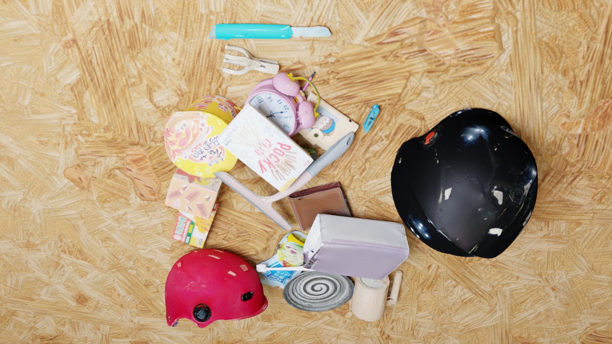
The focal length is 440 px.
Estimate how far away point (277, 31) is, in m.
0.755
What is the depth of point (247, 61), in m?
0.772
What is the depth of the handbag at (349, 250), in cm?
95.4
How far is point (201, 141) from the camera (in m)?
0.773
